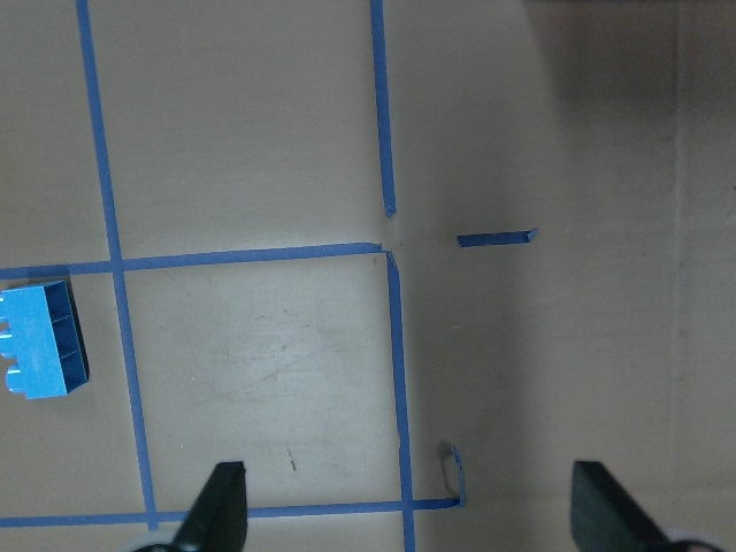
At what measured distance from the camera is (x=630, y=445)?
48.3 centimetres

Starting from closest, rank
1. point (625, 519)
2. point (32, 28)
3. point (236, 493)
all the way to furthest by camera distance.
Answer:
1. point (625, 519)
2. point (236, 493)
3. point (32, 28)

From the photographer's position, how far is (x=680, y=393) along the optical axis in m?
0.475

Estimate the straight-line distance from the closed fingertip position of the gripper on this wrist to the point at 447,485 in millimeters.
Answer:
361

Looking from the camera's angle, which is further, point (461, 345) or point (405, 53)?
point (461, 345)

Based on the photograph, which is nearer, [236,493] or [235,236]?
[236,493]

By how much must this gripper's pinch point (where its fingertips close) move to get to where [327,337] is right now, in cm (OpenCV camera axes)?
(-5.1, -0.5, 30.8)

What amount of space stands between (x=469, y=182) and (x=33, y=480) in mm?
479

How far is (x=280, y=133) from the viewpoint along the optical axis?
0.441 meters

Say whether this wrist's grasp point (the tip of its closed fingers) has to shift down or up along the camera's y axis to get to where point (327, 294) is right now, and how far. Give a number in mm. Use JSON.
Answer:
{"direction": "up", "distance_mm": 43}

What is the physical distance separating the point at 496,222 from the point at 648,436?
0.241m

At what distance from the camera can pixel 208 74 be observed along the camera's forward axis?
0.433 meters

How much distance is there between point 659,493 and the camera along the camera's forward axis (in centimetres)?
49.1

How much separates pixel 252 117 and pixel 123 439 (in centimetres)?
31.0

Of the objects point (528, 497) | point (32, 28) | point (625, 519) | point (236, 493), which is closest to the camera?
point (625, 519)

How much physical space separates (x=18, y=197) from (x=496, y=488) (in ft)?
1.610

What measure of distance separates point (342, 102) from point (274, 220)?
11.2cm

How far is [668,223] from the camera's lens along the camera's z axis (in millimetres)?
451

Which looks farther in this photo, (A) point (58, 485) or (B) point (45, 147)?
(A) point (58, 485)

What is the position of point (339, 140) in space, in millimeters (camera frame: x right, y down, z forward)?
(-26, -114, 441)

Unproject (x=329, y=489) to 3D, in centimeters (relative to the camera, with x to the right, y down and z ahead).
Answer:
(-3.8, 19.5, 49.2)

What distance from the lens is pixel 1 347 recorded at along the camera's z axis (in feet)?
1.462

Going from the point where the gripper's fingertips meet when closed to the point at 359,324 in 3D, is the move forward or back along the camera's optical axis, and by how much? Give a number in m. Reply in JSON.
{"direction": "forward", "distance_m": 0.306}

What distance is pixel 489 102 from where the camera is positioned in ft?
1.429

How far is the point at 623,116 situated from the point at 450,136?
0.143m

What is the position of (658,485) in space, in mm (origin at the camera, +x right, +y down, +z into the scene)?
(265, 191, 490)

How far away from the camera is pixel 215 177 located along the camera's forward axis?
447 mm
